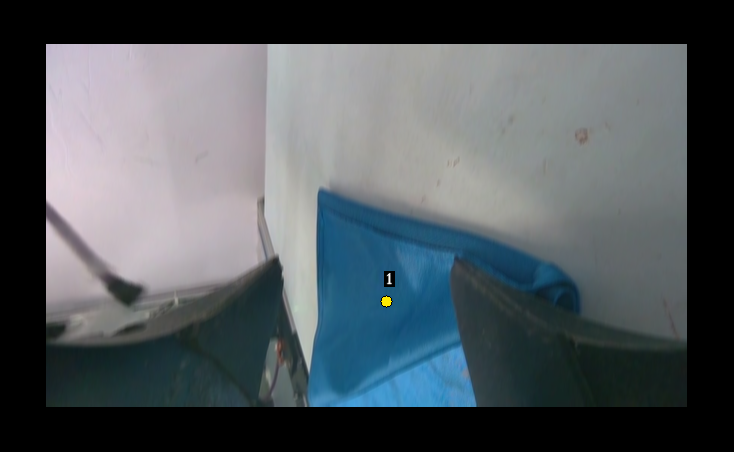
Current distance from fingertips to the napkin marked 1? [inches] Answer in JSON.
{"value_in": 3}
